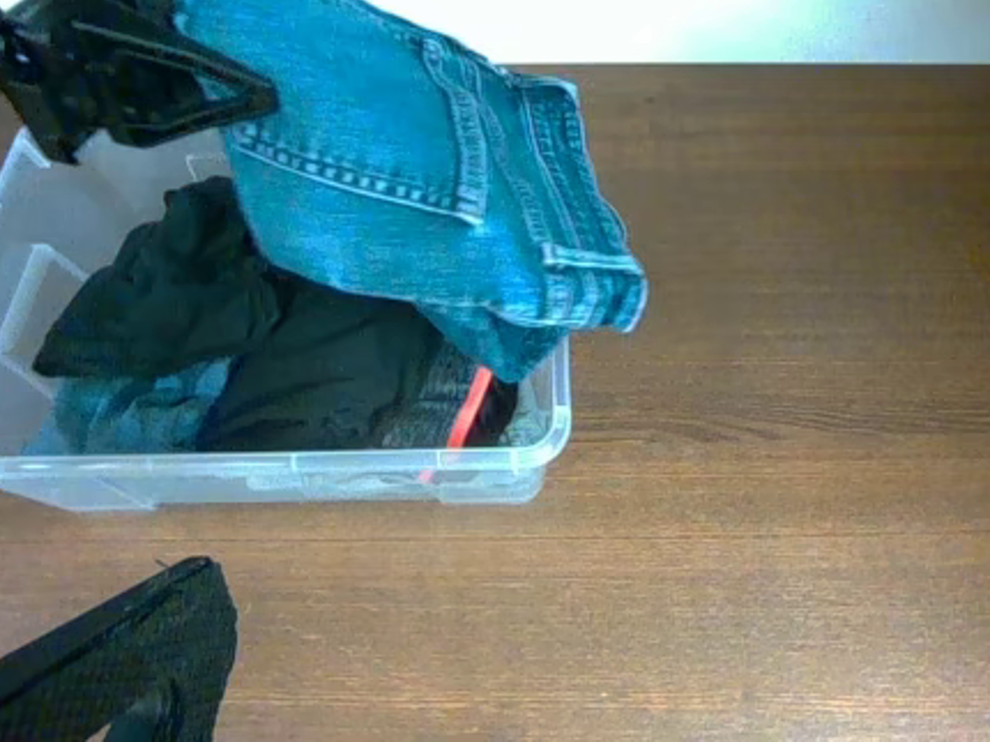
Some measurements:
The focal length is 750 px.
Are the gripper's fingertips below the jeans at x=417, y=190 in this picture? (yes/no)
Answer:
Yes
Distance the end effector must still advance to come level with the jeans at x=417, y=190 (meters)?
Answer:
0.272
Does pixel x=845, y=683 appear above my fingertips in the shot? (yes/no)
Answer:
No
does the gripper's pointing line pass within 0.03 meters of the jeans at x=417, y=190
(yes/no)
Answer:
No
